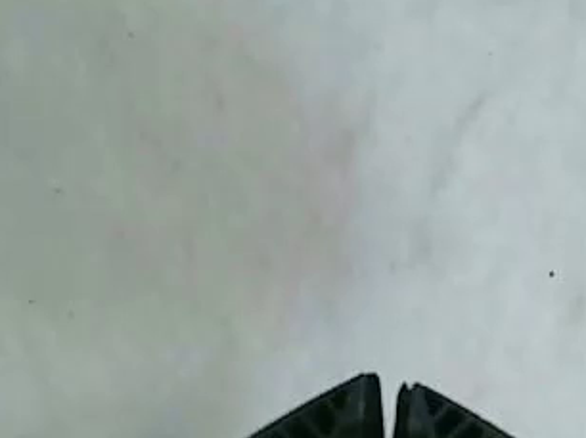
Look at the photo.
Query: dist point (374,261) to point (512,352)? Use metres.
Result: 0.031 m
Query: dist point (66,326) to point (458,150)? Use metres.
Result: 0.076 m
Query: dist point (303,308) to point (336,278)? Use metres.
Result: 0.008 m
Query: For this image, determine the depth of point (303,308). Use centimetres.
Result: 15.8 cm
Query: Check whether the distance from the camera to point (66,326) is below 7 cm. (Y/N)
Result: N
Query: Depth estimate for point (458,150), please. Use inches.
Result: 6.2 in
